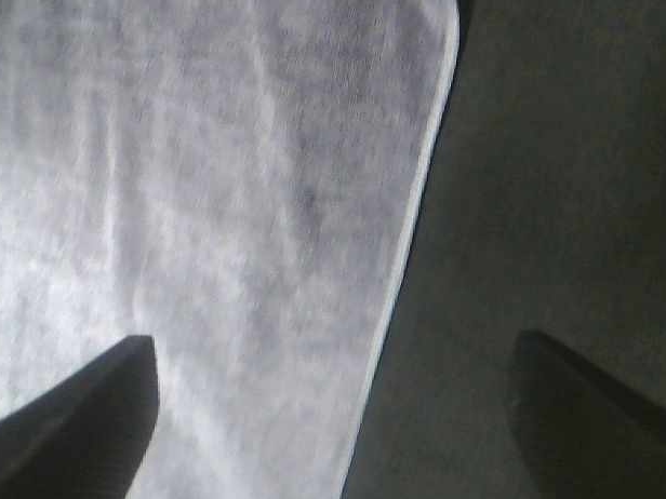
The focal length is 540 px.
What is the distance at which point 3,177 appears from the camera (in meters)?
0.331

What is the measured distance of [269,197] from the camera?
280 millimetres

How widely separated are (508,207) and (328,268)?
9.3 centimetres

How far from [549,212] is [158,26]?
0.705 feet

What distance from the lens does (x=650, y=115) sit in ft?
0.724

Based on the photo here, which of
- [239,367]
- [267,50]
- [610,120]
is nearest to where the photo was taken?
[610,120]

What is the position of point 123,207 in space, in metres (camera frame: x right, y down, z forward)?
(-0.120, -0.024, 0.310)

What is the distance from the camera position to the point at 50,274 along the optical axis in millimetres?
337

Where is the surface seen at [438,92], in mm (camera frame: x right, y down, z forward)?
(48, -71, 244)

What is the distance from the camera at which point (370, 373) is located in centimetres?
28.4

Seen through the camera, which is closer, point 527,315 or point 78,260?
point 527,315

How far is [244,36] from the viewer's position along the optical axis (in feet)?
0.874

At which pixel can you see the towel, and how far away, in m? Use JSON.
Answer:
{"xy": [224, 230], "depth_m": 0.293}

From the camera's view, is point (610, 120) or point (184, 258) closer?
point (610, 120)

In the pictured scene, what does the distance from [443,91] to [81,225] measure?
0.221 metres

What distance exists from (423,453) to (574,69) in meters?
0.197

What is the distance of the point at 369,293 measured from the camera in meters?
0.274

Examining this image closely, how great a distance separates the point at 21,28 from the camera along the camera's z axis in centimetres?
30.6
